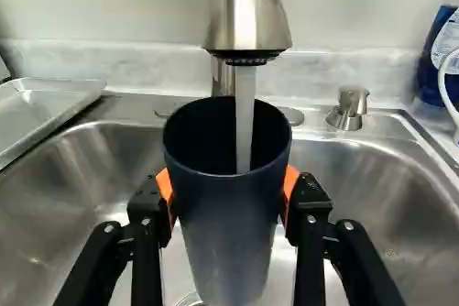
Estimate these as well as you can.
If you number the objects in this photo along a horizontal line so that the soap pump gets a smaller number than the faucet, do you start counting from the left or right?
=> Right.
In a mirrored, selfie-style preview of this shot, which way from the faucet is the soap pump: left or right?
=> Left.
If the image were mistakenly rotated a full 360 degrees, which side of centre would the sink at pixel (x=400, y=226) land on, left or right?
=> Right.
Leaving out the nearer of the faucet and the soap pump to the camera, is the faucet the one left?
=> No.
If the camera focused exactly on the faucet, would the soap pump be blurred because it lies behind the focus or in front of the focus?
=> Behind the focus.
